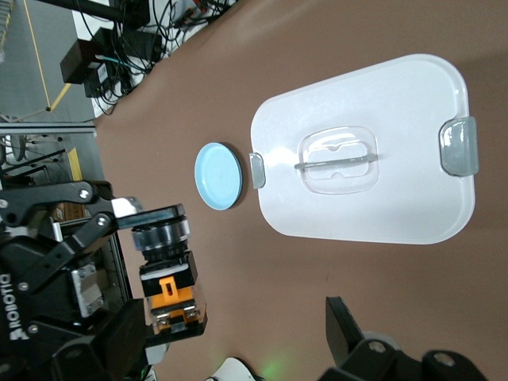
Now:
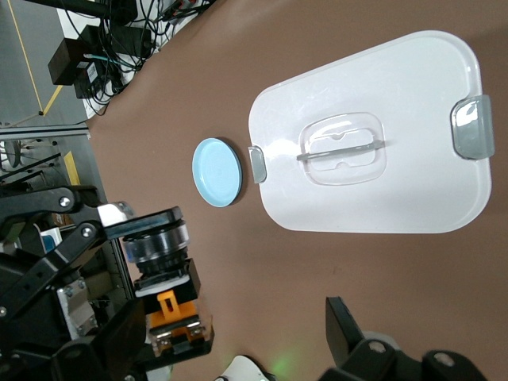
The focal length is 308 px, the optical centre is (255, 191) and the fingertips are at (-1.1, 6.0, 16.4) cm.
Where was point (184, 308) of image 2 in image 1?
[182, 292]
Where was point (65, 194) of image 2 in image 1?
[84, 187]
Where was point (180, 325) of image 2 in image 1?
[178, 307]
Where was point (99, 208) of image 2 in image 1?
[113, 201]
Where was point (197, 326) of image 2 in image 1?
[192, 309]
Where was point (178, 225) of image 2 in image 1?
[180, 219]
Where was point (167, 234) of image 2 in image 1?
[170, 227]
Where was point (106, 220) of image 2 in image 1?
[118, 212]
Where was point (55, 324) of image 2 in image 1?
[68, 301]
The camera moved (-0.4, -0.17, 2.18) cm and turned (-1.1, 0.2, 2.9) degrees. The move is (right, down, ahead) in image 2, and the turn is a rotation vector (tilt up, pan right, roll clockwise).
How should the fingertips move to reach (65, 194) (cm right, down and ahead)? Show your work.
Same point in image 1: (84, 187)
Lens distortion: small, but the point shifts too little to triangulate reliably
Depth by eye ≈ 16.0 cm
Right of the camera = (x - centre x) × depth / focal length = (65 - 255) × 16.0 / 308 = -9.9 cm
Down from the camera = (y - centre y) × depth / focal length = (194 - 191) × 16.0 / 308 = 0.2 cm
Offset = (right, down, depth) - fingertips = (-9.9, 0.2, 16.0) - (-1.1, 6.0, 16.4) = (-8.8, -5.8, -0.4) cm
If I closed now, would that point be between the fingertips? no
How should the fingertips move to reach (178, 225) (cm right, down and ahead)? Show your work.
Same point in image 1: (180, 219)
Lens distortion: small
Corrected for the turn = (180, 219) rotated by (1.1, -0.2, -2.9) degrees = (180, 217)
Shift in y = 217 - 225 = -8 px, too small to triangulate
Depth by eye ≈ 16.4 cm
Right of the camera = (x - centre x) × depth / focal length = (178 - 255) × 16.4 / 308 = -4.1 cm
Down from the camera = (y - centre y) × depth / focal length = (225 - 191) × 16.4 / 308 = 1.8 cm
Offset = (right, down, depth) - fingertips = (-4.1, 1.8, 16.4) - (-1.1, 6.0, 16.4) = (-3.0, -4.2, 0.0) cm
If I closed now, would that point be between the fingertips? no
